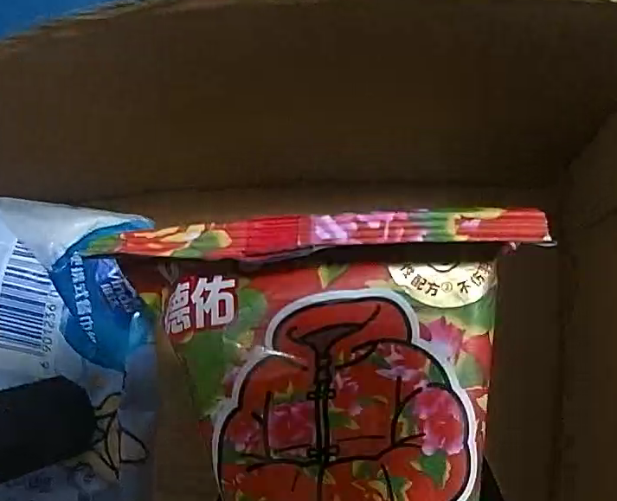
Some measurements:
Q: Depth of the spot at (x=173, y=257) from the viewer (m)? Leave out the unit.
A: 0.083
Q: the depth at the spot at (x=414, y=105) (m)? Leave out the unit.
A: 0.137
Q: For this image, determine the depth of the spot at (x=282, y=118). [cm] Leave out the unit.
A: 14.8
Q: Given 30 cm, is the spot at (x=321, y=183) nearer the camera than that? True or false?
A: True
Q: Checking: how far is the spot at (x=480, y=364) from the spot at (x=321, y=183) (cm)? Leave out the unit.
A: 11.7
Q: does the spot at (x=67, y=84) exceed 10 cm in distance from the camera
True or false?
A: True
